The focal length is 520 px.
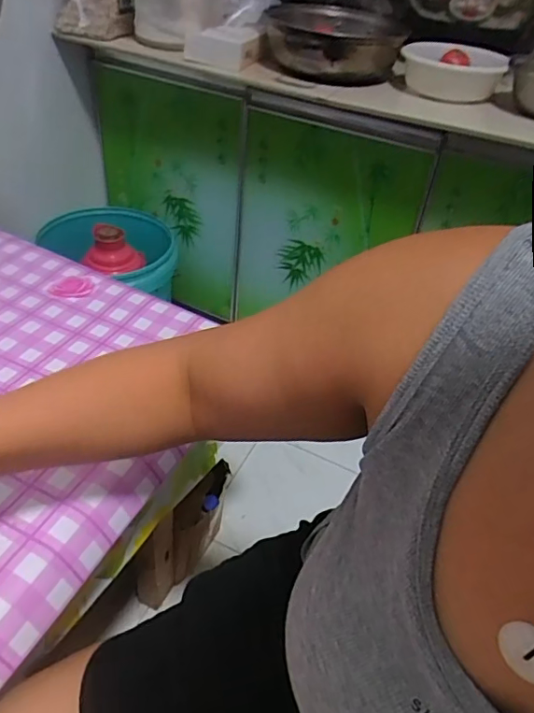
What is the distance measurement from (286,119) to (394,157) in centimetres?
23.2

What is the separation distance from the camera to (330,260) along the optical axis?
1195 mm

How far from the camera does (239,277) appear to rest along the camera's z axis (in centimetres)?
137.6

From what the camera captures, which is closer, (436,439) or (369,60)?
(436,439)

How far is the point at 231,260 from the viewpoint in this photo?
1348 millimetres

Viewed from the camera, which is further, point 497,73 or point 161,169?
point 161,169

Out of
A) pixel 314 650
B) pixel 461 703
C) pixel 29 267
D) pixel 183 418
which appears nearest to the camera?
pixel 461 703

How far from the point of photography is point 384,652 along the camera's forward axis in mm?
283

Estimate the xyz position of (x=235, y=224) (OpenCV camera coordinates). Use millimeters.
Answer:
(-77, -325, 1281)

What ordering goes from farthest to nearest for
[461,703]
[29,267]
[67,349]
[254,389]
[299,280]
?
[299,280] > [29,267] > [67,349] > [254,389] > [461,703]

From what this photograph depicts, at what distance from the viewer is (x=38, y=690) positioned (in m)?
0.42

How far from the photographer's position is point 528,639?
216mm

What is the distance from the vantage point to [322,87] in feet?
3.14

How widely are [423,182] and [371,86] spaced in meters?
0.21

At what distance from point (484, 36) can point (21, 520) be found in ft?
4.08

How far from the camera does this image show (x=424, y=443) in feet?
0.88

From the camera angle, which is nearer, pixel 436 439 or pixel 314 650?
pixel 436 439

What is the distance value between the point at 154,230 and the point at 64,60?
16.26 inches

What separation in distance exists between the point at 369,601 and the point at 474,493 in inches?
3.99

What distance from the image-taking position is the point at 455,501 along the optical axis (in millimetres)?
252

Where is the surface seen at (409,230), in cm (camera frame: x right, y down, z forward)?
(29.9, -26.5, 109.5)

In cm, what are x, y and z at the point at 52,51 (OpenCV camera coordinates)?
(-45.9, -65.1, 110.4)

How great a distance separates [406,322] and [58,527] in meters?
0.37
